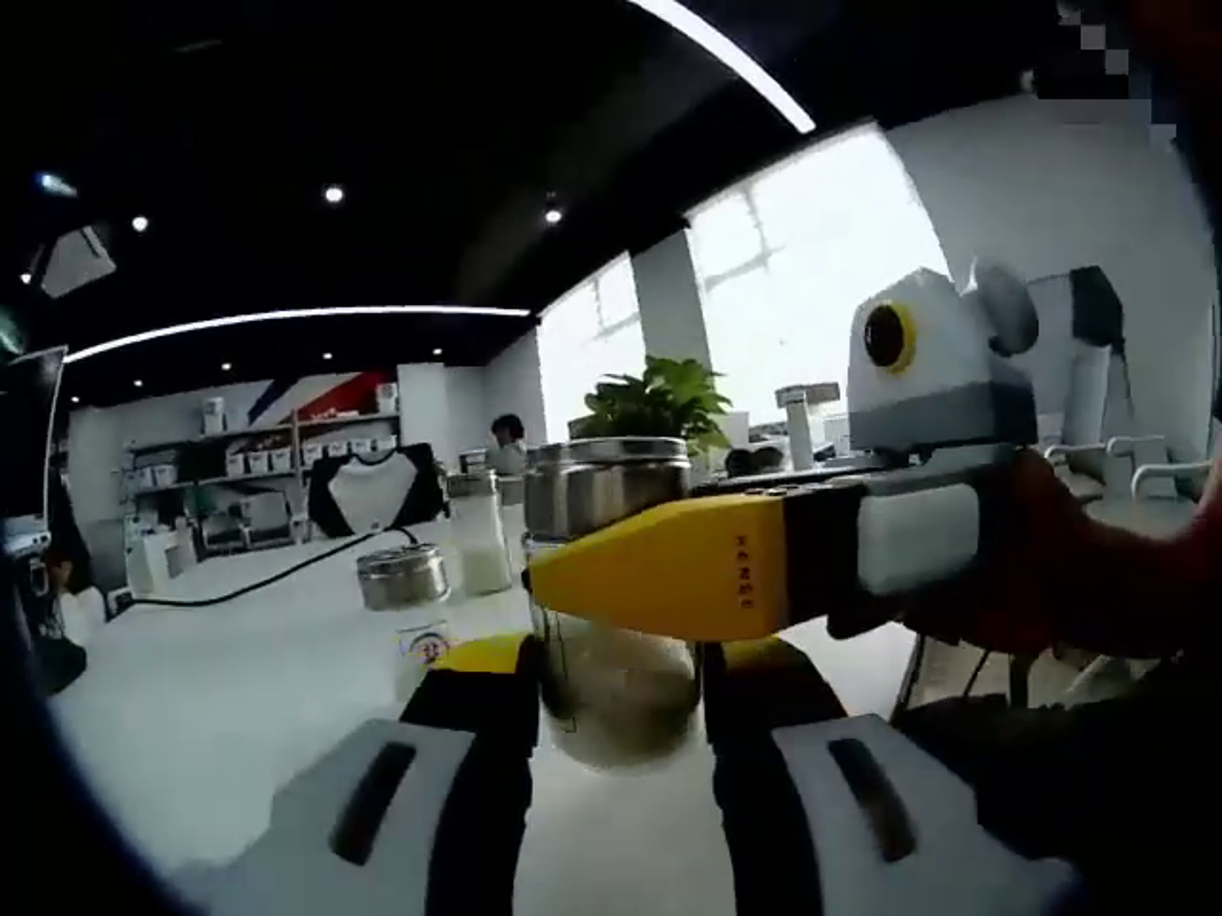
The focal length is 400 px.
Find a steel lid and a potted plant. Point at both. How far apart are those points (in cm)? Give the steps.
Steel lid: pixel (625, 449), depth ≈ 8.5 cm
Potted plant: pixel (673, 401), depth ≈ 95.0 cm
Offset across the image ≈ 17.4 cm
Depth offset = 95.0 - 8.5 = 86.5 cm
Total distance = √(offset across the image² + depth offset²) = √(17.4² + 86.5²) = 88.2 cm
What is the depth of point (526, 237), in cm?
305.3
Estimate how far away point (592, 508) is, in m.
0.082
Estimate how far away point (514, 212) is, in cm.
266.4
